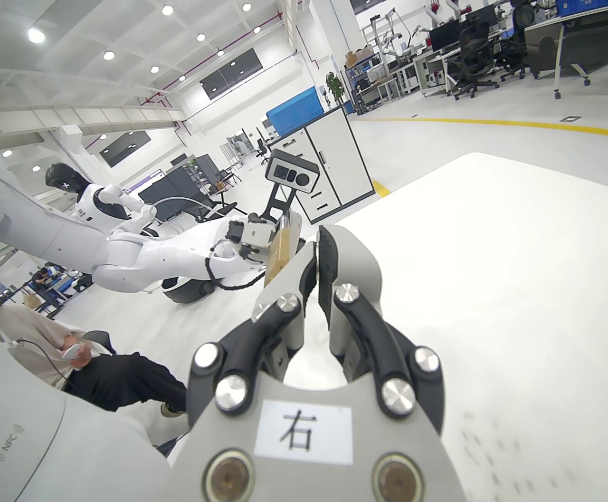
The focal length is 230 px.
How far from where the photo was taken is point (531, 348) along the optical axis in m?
0.206

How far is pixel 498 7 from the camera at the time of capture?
10.529ft

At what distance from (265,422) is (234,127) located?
699.2 cm

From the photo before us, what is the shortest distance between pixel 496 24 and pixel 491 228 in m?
5.345

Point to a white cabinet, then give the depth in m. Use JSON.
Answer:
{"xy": [340, 161], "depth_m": 2.064}

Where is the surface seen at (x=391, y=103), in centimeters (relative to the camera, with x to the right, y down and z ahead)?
(231.2, -353.8, 580.1)

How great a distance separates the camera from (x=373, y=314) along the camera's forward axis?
0.080 metres

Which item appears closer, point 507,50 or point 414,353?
point 414,353

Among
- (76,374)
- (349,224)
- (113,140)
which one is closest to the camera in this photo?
(349,224)

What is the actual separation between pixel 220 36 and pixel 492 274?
7.540 metres

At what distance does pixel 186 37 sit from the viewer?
15.379 feet

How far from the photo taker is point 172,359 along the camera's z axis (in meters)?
1.688

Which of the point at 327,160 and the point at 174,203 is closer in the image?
the point at 327,160

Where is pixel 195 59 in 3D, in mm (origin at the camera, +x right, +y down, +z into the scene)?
(-2739, -4608, 5560)

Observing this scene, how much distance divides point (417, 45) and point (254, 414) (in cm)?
691.5

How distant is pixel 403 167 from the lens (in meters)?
2.593

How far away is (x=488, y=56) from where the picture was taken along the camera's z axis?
3385 millimetres

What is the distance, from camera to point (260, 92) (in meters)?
5.887
